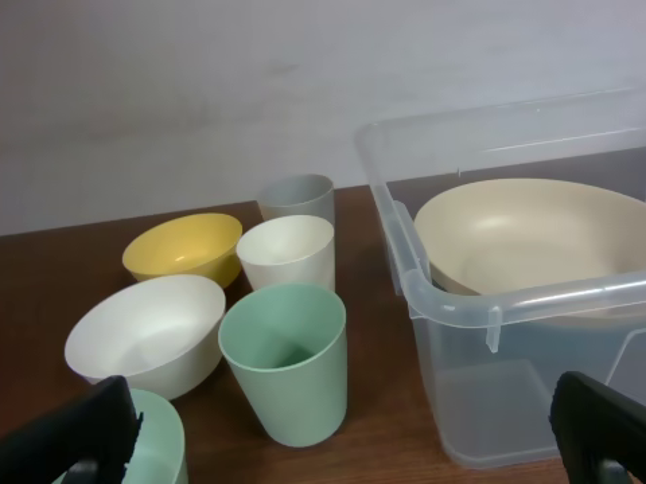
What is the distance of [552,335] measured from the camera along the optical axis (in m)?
0.177

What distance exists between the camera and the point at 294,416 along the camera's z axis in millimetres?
247

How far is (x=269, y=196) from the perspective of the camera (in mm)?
430

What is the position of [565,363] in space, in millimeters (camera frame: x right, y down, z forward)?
(109, 55, 188)

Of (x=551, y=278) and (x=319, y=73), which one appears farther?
(x=319, y=73)

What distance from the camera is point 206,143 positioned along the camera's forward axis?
586 mm

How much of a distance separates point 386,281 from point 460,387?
0.683 feet

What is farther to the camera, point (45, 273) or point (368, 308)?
point (45, 273)

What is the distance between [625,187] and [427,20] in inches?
11.48

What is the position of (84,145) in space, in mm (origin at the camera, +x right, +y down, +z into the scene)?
(-312, -126, 589)

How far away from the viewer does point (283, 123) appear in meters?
0.573

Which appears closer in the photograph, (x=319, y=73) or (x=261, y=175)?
(x=319, y=73)

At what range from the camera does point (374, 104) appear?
561 millimetres

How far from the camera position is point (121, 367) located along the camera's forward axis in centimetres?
35.8

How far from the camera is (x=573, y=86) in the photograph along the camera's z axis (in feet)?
1.799

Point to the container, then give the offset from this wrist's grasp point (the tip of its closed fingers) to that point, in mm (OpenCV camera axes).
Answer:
(549,363), offset (96, 20, 92)

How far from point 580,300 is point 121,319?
34.3cm

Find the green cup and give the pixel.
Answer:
[287, 356]

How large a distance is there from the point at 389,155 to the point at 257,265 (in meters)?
0.166
